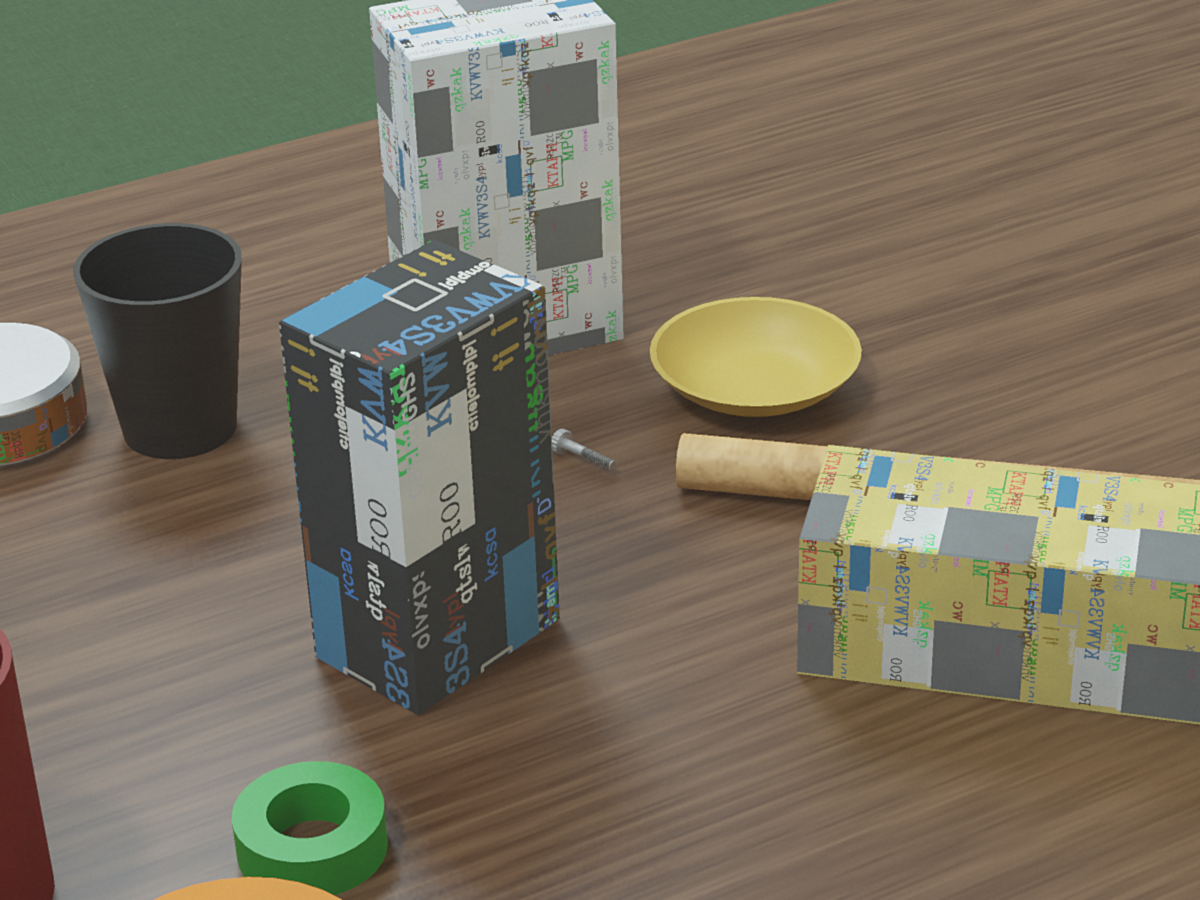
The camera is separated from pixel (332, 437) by 1.03 metres.
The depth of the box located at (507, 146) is 1.24 metres.
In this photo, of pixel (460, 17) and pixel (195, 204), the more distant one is pixel (195, 204).
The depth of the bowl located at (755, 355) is 1.30 metres.
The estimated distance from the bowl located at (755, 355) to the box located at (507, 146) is 0.16 metres.
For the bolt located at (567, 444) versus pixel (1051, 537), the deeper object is the bolt located at (567, 444).
